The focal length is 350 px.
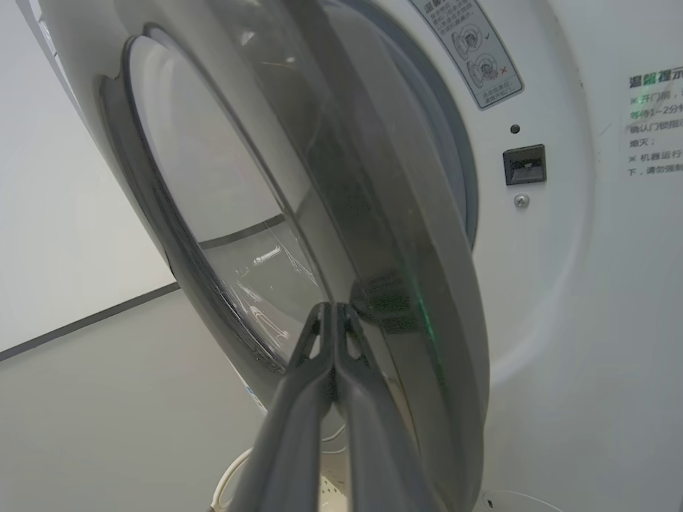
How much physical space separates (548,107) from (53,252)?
1664mm

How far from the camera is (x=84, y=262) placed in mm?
1329

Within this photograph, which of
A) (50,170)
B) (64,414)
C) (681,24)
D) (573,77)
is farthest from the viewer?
(50,170)

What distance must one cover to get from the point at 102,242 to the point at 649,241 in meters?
1.614

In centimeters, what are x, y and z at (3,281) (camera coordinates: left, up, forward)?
(131.5, -9.9, 123.4)

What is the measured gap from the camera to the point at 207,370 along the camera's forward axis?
895 mm

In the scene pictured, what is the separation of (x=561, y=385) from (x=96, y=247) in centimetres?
158.4

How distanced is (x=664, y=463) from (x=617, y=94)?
21.4 centimetres

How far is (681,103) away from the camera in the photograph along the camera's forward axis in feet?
0.413

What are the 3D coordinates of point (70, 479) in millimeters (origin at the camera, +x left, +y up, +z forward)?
(588, -488, 697)

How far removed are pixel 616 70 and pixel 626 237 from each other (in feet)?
0.233

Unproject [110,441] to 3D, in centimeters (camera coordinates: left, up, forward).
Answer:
(54.0, -43.5, 76.7)

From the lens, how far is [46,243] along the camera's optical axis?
4.139 feet

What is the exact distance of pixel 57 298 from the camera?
1.322 m

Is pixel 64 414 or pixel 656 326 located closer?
pixel 656 326

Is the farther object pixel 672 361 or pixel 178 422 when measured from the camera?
pixel 178 422

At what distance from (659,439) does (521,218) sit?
0.149 metres

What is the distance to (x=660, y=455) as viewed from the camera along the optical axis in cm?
20.2

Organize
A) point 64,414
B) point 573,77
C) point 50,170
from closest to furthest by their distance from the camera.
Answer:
point 573,77
point 64,414
point 50,170

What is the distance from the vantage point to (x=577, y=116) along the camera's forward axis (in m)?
0.146

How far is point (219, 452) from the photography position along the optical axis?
65.7cm

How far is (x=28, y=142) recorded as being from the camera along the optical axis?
1144mm

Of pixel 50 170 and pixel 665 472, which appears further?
pixel 50 170
